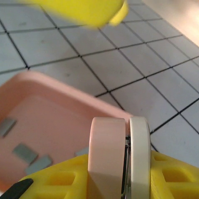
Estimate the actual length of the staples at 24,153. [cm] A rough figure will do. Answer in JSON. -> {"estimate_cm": 3}
